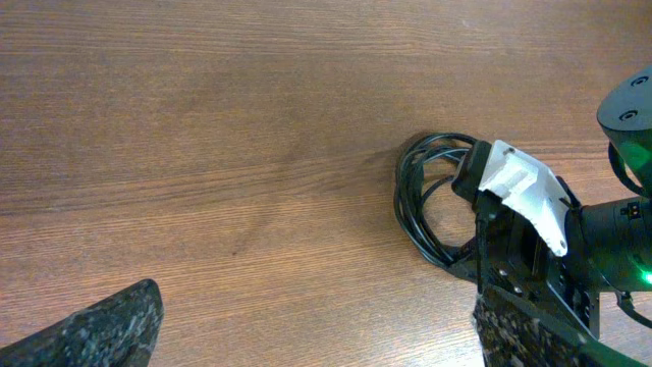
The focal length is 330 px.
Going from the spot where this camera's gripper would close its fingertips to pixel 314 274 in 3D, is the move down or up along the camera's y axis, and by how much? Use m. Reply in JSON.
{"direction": "down", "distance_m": 0.052}

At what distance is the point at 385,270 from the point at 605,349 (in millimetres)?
271

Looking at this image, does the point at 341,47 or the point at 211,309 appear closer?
the point at 211,309

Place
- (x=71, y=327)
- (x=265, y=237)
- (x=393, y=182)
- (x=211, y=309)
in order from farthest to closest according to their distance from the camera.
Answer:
1. (x=393, y=182)
2. (x=265, y=237)
3. (x=211, y=309)
4. (x=71, y=327)

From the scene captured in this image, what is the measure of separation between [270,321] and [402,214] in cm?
16.5

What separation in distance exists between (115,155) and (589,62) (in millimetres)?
659

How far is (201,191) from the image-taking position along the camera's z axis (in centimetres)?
31.5

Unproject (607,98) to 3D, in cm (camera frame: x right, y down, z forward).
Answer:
(15.2, -4.7, 17.8)

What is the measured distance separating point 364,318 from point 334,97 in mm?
240

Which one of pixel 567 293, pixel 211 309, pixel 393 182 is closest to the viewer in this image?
pixel 567 293

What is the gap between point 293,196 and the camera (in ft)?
1.094

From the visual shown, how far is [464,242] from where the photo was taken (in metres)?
0.357

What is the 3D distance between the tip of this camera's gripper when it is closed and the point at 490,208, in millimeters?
173

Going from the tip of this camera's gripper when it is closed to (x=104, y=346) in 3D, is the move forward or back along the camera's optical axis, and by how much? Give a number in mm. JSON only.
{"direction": "back", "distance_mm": 26}

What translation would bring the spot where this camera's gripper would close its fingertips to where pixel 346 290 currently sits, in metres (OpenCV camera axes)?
(0.020, 0.067, 0.219)

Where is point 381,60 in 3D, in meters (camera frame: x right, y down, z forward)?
(0.069, -0.156, 0.417)

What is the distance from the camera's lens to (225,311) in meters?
0.286

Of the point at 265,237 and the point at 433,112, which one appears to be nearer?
the point at 265,237

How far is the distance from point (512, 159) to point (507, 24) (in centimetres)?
38.3

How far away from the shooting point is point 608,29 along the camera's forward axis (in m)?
0.548

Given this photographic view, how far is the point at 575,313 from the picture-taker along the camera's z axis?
210 millimetres

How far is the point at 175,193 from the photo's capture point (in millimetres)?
309

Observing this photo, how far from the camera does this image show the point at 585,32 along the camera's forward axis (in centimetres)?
53.2

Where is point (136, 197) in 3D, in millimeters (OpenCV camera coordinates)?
(-175, 12, 300)

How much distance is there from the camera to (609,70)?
51.4cm

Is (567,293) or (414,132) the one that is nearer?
(567,293)

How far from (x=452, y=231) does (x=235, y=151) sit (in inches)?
9.66
